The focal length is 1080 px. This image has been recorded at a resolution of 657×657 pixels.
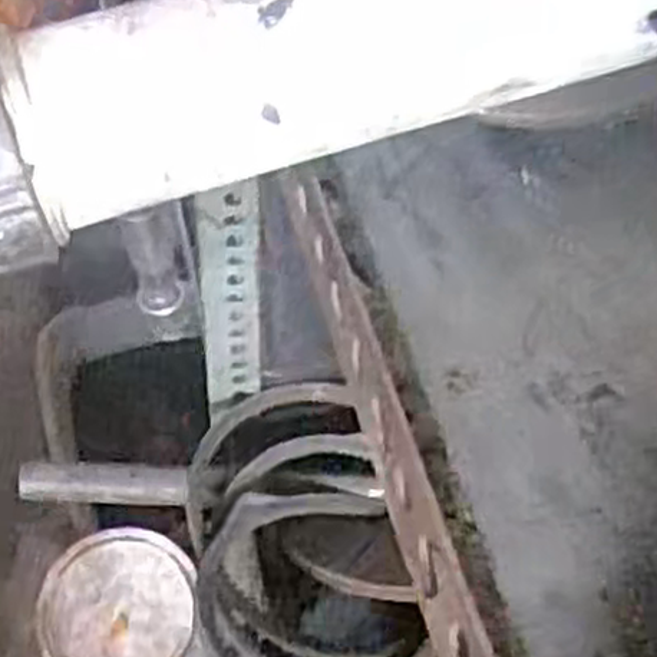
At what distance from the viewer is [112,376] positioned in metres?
1.392

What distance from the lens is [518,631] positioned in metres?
0.253

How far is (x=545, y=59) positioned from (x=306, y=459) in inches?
19.33

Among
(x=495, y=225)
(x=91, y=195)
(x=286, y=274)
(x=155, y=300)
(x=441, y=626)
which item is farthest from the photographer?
(x=286, y=274)

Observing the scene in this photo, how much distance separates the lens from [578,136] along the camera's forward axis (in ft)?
1.123

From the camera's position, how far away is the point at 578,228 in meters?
0.326

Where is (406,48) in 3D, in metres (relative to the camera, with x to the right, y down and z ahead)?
(0.020, -0.073, 0.282)

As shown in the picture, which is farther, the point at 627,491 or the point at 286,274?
the point at 286,274

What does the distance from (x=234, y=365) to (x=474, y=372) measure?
0.466m

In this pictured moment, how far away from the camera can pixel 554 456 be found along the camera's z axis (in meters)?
0.278

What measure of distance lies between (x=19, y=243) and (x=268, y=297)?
42.7 cm

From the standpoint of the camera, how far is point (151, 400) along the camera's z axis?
138.6 centimetres

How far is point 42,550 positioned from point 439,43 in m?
1.084

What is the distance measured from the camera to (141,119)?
0.267 metres

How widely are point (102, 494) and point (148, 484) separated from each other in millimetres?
34

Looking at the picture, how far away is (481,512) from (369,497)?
0.486 metres

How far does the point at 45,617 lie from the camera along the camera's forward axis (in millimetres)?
1043

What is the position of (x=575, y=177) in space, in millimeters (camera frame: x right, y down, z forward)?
(74, -46, 336)

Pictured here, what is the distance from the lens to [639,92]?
346 mm

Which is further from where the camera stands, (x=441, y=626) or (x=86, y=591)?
(x=86, y=591)

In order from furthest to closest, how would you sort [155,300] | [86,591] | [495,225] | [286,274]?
[86,591] > [286,274] > [155,300] > [495,225]

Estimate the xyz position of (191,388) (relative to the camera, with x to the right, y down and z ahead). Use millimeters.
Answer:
(-175, 75, 1381)

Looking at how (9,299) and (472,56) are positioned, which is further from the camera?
(9,299)
